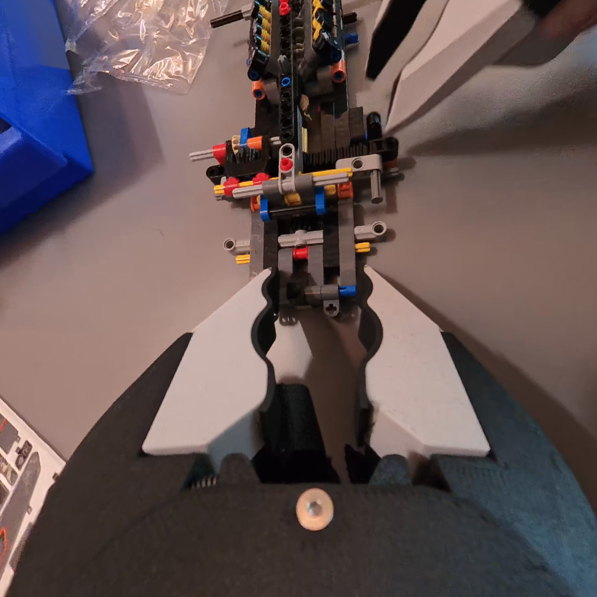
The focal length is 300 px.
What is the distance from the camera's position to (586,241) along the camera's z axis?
0.122m

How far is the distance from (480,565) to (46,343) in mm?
258

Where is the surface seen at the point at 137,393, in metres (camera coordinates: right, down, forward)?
(-0.039, 0.023, 0.076)

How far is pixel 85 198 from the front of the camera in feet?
0.762

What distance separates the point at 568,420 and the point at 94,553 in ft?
0.499

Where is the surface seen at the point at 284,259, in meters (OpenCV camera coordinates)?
(-0.007, -0.020, 0.156)

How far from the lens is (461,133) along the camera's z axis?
0.151 metres

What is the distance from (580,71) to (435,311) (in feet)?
0.452

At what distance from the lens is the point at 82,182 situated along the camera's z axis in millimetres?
238

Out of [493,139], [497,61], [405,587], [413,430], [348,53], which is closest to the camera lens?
[405,587]

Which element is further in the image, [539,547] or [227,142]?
[227,142]

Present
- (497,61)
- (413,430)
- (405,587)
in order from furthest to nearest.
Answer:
(497,61) → (413,430) → (405,587)

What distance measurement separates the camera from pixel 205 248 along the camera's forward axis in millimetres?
188

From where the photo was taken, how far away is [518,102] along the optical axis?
14.5 centimetres

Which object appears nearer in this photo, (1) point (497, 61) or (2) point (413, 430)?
(2) point (413, 430)

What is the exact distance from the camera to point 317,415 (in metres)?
0.143

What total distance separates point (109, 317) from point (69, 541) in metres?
0.172

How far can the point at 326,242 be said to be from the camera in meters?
0.151

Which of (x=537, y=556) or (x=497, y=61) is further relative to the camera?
(x=497, y=61)

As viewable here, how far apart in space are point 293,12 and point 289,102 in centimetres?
6.3

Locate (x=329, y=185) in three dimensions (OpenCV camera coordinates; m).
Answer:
(0.015, -0.054, 0.143)

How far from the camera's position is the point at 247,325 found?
0.317 ft

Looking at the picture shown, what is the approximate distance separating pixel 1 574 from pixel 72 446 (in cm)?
7.8
